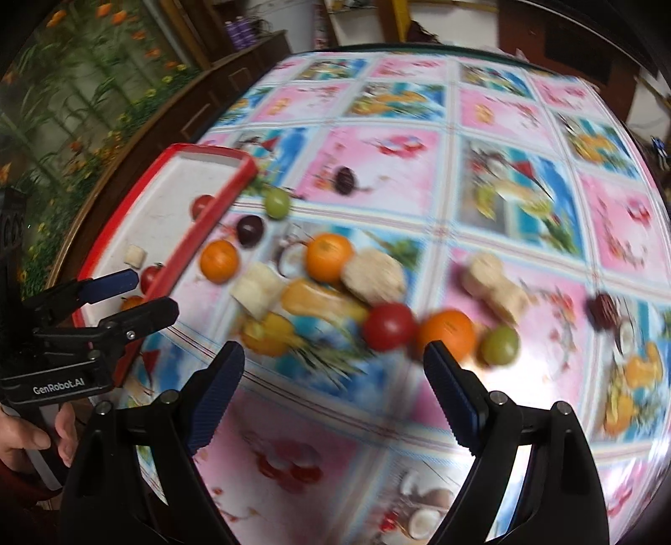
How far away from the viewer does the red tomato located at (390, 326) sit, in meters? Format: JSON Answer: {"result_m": 0.136}
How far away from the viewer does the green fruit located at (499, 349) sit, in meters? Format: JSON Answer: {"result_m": 0.119}
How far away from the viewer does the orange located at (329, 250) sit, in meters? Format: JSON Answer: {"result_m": 0.164}
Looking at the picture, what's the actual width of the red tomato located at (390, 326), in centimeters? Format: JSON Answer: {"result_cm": 3.1}
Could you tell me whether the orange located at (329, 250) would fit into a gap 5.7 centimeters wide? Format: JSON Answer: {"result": true}
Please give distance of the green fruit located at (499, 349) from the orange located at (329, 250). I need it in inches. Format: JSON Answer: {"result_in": 4.7}
